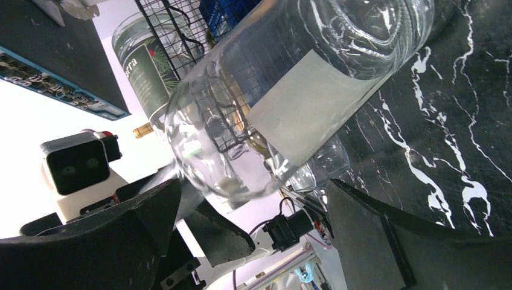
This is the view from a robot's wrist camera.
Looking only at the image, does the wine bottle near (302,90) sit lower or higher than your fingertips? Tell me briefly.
In the image, the wine bottle near (302,90) appears higher than the fingertips.
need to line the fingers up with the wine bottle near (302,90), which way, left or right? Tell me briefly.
Right, judging by the image.
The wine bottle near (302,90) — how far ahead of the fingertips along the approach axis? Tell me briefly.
That'd be 7 mm.
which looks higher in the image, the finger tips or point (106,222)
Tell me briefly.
In the image, the finger tips appear higher than point (106,222).
